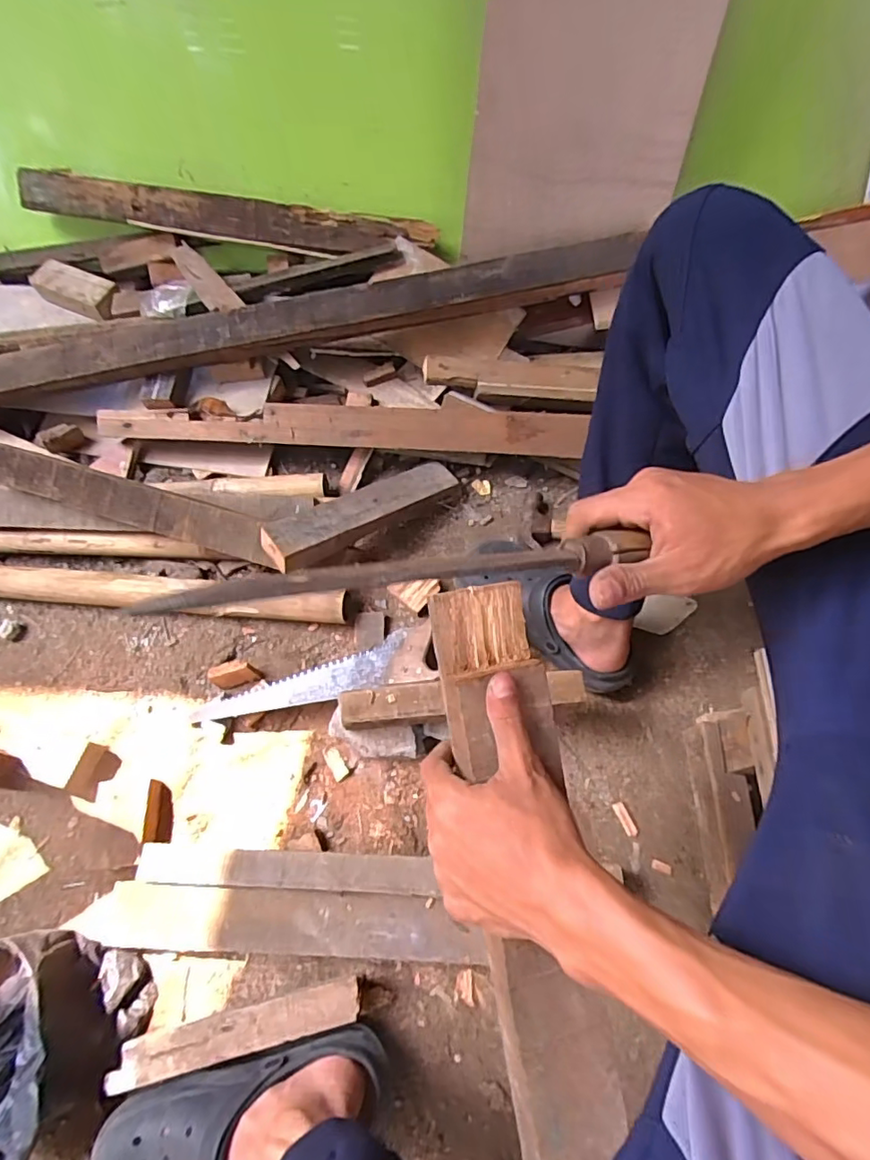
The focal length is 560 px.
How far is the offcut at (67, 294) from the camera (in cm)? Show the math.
Edge pixels: (29, 276), (111, 307)
Physical span ≈ 15.2 cm
Apparent span = √((111 − 29)² + (307 − 276)²) = 88 px
Distance = focal length × physical span / apparent span = 560 × 15.2 / 88 = 96.7 cm
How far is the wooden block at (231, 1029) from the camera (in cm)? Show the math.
Edge pixels: (107, 1074), (359, 996)
Physical span ≈ 27.0 cm
Apparent span = √((359 − 107)² + (1074 − 996)²) = 264 px
Distance = focal length × physical span / apparent span = 560 × 27.0 / 264 = 57.3 cm
